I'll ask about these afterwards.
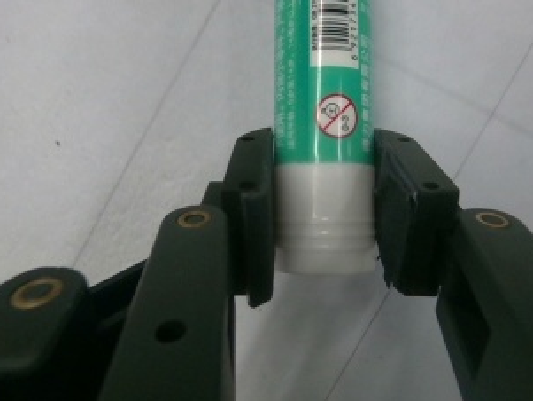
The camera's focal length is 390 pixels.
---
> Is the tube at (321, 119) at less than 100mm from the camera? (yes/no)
Yes
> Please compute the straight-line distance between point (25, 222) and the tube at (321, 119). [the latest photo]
116mm
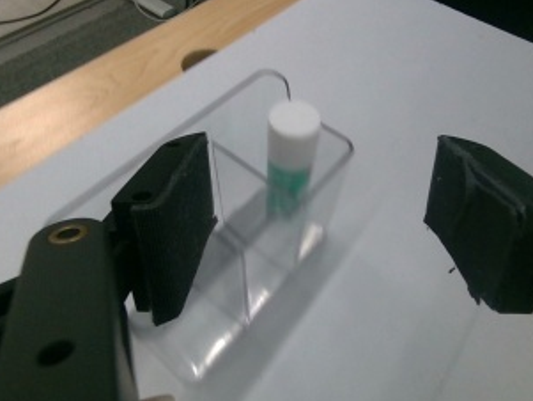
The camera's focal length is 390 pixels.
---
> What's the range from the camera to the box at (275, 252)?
213mm
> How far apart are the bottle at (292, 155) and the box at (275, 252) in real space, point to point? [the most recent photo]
57mm
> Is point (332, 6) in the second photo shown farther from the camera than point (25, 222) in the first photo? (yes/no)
Yes
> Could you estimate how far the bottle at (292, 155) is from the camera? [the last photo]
187mm
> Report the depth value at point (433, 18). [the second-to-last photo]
111mm
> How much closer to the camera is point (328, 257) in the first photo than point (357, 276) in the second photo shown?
161mm
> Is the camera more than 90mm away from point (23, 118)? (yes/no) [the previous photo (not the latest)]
Yes
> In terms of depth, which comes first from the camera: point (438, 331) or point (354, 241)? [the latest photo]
Point (438, 331)
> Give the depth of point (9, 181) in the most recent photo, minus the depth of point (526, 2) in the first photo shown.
175mm
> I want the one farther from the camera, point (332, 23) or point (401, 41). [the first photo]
Point (401, 41)
